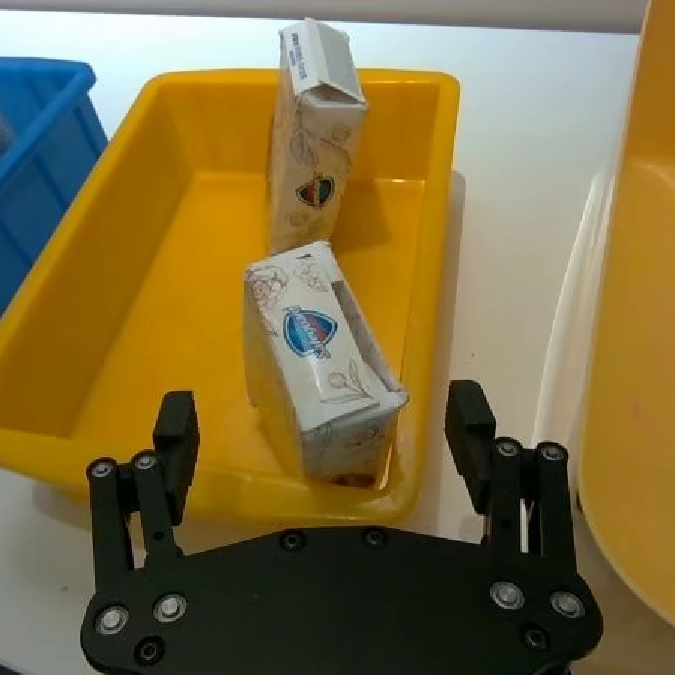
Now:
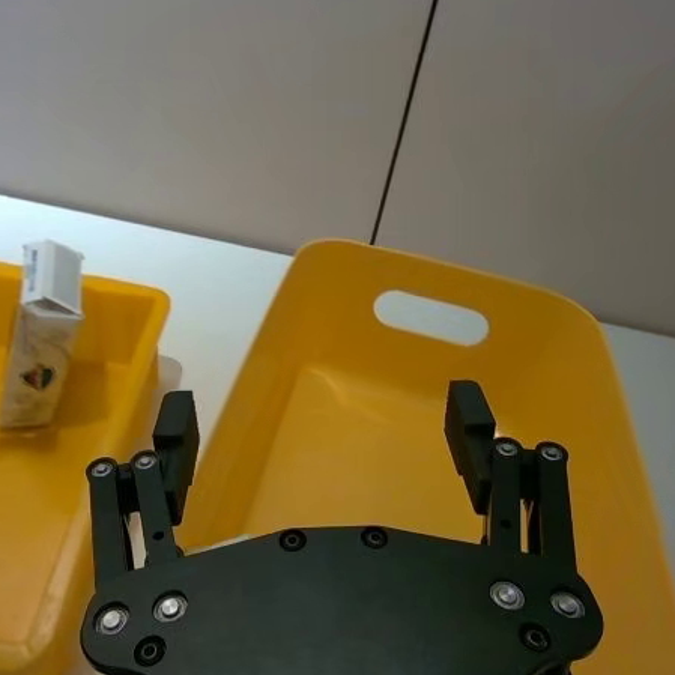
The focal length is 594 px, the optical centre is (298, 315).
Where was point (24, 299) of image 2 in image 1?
[298, 89]
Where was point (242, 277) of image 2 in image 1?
[520, 65]
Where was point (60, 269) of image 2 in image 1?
[330, 51]
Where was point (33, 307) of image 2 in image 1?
[309, 97]
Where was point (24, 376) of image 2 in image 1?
[300, 192]
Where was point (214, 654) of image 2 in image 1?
on the gripper
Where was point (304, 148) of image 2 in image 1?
out of view
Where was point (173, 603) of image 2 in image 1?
on the gripper
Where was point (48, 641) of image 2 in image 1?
[408, 494]
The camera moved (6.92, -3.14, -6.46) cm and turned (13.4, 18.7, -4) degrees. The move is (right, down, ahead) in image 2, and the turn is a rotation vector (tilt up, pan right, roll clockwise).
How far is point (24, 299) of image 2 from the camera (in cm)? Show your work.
Match in image 1: (298, 89)
Lens distortion: small
Without the rotation = (298, 89) rotated by (-13.4, -18.7, 4) degrees = (114, 225)
Disparity in x = 114 - 24 = 90 px
Pixels from centre = 114 - 298 = -184 px
Depth = (focal length * move right - pixels from centre * move ahead) / disparity = (594 * 6.92 - (-184) * (-6.46)) / 90 = (4110.48 - 1188.64) / 90 = 2921.84 / 90 = 32.5 cm
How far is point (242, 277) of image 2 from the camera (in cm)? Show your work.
Match in image 1: (520, 65)
Lens distortion: small
Without the rotation = (520, 65) rotated by (-13.4, -18.7, 4) degrees = (319, 235)
Disparity in x = 319 - 242 = 77 px
Pixels from centre = 319 - 298 = 21 px
Depth = (focal length * move right - pixels from centre * move ahead) / disparity = (594 * 6.92 - 21 * (-6.46)) / 77 = (4110.48 - (-135.66)) / 77 = 4246.14 / 77 = 55.1 cm
